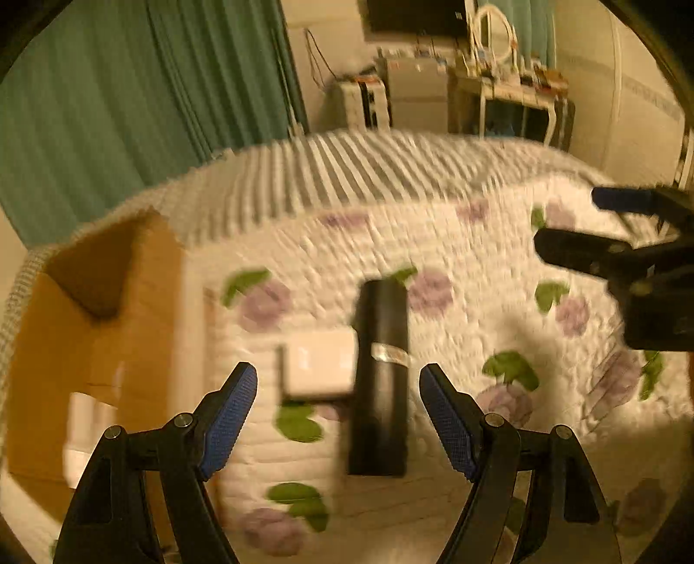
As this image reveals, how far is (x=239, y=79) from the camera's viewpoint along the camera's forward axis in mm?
1353

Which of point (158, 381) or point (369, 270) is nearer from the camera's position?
point (158, 381)

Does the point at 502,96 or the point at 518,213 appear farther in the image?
the point at 502,96

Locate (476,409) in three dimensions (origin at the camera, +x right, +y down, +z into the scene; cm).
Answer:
(4.8, 3.8, 7.6)

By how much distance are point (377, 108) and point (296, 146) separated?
132.9 centimetres

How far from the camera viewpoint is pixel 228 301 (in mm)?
226

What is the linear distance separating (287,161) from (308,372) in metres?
0.28

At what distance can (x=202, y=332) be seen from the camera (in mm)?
197

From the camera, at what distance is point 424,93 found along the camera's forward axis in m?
1.23

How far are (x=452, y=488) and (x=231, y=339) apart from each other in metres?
0.20

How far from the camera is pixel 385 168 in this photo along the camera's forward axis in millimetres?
286

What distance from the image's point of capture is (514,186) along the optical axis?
0.25 metres

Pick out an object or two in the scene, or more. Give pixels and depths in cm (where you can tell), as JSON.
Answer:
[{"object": "small white box", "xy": [319, 362], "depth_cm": 17.9}, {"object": "floral quilt", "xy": [477, 313], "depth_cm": 20.2}, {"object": "open cardboard box", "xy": [100, 347]}]

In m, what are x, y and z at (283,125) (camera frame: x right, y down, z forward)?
(-0.396, -1.314, 1.712)

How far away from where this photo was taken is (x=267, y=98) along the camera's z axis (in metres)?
1.52

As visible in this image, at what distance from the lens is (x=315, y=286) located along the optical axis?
0.728 feet

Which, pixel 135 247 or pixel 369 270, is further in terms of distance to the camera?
pixel 369 270

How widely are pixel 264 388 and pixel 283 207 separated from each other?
0.581 ft
